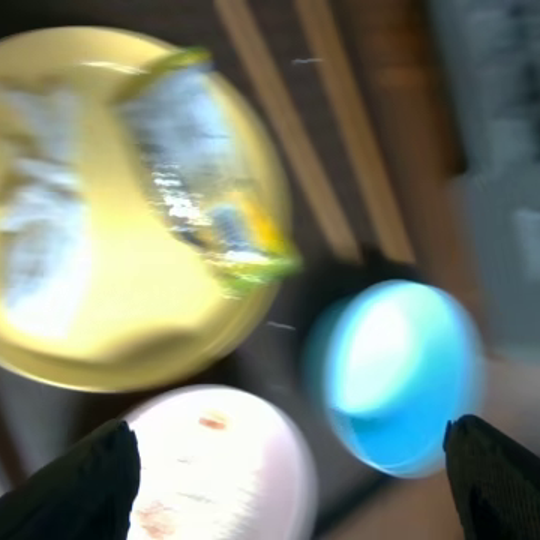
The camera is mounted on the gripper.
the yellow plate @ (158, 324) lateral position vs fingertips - 7.2 centimetres left
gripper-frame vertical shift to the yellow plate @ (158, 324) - 7.6 centimetres down
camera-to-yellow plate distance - 27.4 centimetres
